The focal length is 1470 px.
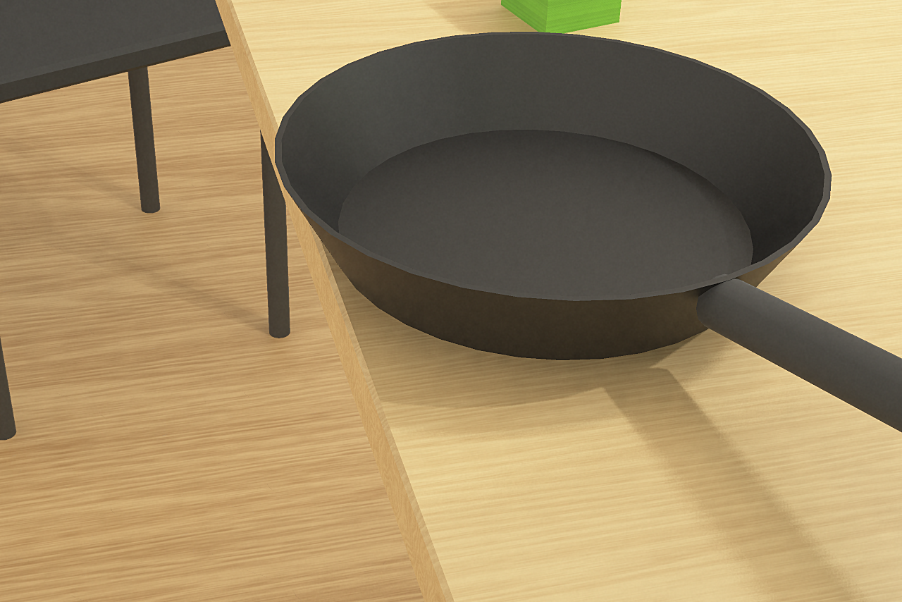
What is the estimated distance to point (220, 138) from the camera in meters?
2.387

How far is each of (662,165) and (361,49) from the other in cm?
20.1

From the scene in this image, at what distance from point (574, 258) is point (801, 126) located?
0.122 m

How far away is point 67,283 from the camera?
2025 mm

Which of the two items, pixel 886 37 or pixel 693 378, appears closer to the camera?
pixel 693 378

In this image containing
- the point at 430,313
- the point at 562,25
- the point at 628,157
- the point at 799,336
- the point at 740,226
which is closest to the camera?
the point at 799,336

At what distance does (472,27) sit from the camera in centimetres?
84.8

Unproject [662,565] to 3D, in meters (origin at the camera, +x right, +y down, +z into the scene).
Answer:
(0.071, 0.088, 0.490)

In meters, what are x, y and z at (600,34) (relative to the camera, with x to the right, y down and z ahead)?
(0.086, -0.154, 0.846)

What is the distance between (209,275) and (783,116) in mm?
1467

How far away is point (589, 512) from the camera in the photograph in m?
0.511

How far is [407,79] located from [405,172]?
0.167ft

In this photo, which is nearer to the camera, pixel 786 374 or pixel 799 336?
pixel 799 336

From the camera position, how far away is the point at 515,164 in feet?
2.320

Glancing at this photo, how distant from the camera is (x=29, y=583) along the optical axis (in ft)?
5.104

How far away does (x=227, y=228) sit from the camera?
215.8 cm

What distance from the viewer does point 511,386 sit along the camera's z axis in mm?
569
